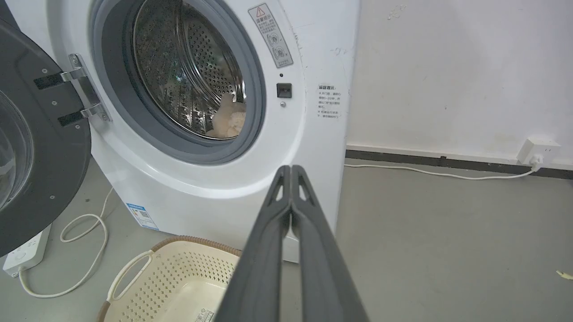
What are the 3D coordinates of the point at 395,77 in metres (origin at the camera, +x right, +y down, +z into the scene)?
(0.379, -0.282, 0.746)

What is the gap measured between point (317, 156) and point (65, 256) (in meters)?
0.877

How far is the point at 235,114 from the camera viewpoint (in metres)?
0.535

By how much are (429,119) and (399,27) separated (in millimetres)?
339

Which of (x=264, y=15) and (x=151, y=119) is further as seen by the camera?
(x=151, y=119)

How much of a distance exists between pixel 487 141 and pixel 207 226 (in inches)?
39.07

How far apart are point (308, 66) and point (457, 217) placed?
725mm

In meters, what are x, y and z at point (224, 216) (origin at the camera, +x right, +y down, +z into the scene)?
(-0.145, 0.139, 0.528)

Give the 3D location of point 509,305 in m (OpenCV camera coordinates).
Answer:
(0.525, 0.343, 0.473)

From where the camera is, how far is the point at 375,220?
2.300ft

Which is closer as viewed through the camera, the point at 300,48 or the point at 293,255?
the point at 300,48

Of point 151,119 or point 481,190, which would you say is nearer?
point 151,119

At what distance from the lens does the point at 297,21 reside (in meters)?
0.256

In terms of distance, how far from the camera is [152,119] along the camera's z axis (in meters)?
0.493

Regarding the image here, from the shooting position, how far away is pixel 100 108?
0.451 m

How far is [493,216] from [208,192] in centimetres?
86.3

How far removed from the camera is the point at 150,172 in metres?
0.522

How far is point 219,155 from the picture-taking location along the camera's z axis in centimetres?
43.9

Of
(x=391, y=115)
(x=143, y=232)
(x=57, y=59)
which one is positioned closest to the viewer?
(x=57, y=59)

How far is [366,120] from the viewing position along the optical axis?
85.8 cm

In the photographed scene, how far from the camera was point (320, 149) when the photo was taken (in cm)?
34.6

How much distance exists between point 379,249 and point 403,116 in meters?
0.489

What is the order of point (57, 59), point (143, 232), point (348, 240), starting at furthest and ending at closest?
point (143, 232) > point (348, 240) > point (57, 59)
